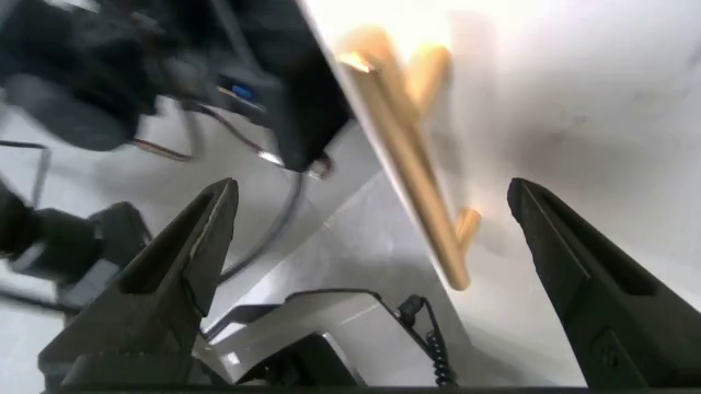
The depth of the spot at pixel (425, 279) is 30.8 inches.
